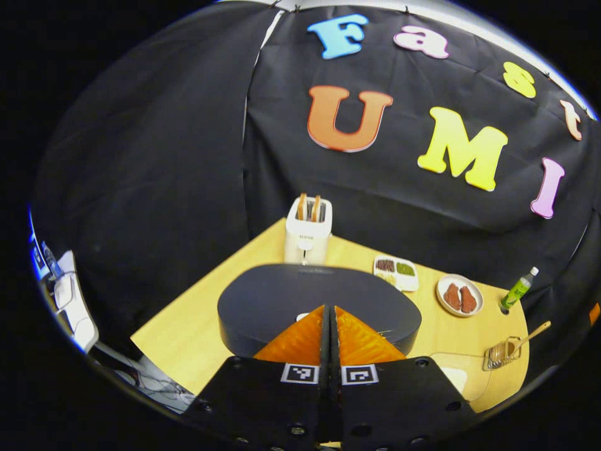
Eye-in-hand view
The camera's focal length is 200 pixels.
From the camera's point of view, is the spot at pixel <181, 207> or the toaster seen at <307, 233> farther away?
The spot at pixel <181, 207> is further.
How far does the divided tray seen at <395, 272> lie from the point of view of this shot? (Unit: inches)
Around 22.7 inches.
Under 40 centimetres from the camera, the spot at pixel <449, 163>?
No.
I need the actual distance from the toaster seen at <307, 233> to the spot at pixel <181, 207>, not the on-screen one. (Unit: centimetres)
The distance is about 59.0 centimetres.
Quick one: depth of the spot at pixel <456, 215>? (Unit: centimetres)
Its depth is about 60.1 centimetres.
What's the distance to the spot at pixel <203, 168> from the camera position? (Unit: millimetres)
Close to 734 millimetres.
